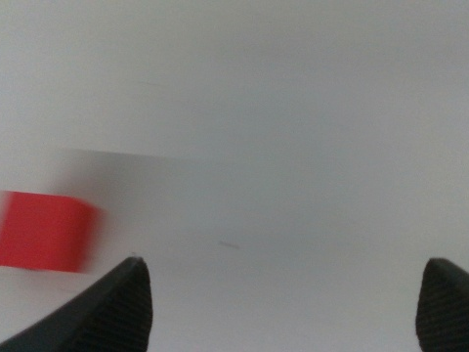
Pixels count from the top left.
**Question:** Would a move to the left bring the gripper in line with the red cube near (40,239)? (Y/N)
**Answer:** Y

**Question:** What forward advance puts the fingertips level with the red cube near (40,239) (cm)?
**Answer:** Around 15.2 cm

